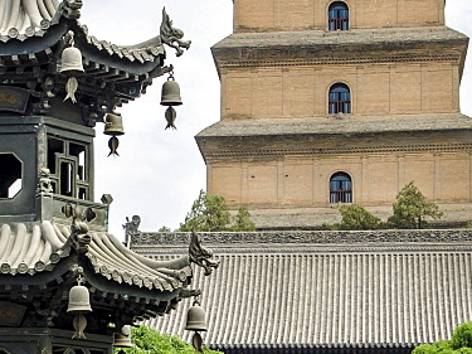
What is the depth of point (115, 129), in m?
8.625
